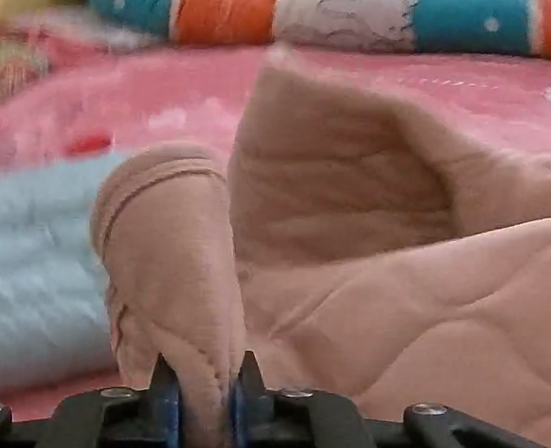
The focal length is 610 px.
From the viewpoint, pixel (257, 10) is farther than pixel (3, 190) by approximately 0.637 meters.
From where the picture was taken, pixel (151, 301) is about 0.122 meters away.
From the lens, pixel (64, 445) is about 0.077 meters away.
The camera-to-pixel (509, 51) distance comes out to 0.847 meters.
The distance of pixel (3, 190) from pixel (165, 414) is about 0.354 meters.
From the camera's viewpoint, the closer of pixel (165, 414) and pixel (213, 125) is pixel (165, 414).
